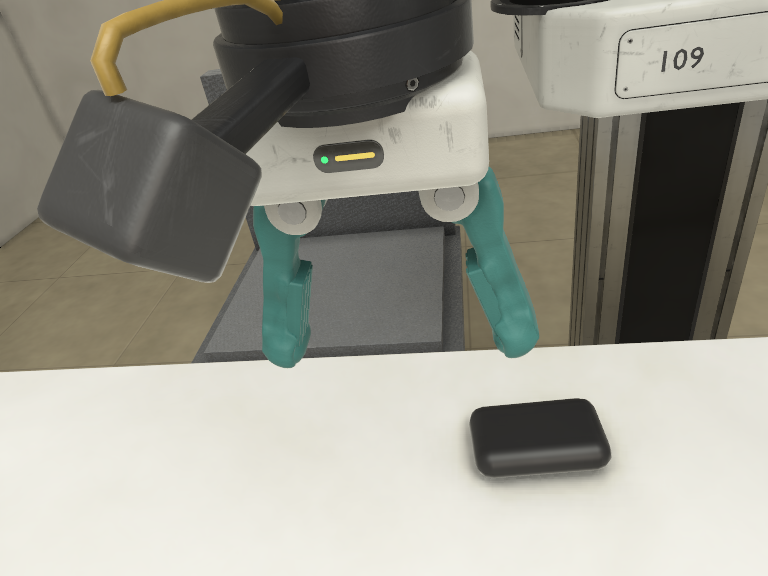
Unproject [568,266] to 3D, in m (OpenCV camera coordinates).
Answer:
(0.653, -0.076, 1.952)

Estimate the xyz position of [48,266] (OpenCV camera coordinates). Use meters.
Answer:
(-1.561, -0.100, 2.565)

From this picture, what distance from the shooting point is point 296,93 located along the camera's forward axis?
122mm

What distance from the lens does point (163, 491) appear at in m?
0.452

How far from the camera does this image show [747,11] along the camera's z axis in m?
0.386

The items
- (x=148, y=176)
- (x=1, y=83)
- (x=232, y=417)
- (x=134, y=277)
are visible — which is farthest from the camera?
(x=1, y=83)

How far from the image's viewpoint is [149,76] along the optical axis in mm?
3036

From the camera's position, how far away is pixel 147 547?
41.1 centimetres

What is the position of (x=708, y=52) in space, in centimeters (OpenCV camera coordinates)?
(23.7, -17.2, 40.2)

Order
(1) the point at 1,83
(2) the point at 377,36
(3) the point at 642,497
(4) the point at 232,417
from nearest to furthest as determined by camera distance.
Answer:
(2) the point at 377,36 → (3) the point at 642,497 → (4) the point at 232,417 → (1) the point at 1,83

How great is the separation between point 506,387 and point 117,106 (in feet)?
1.465

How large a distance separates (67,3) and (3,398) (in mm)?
3039

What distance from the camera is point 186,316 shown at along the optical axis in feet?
6.731

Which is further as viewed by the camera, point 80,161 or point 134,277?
point 134,277

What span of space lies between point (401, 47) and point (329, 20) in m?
0.017

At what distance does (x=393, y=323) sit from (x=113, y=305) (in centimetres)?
163.0

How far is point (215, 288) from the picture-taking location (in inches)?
86.00

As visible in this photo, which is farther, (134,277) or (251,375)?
(134,277)

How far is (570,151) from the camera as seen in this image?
2.753 m

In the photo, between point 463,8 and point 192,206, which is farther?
point 463,8

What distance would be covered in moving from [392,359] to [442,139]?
0.414m

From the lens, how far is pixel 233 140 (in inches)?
4.07

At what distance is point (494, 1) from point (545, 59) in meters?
0.081
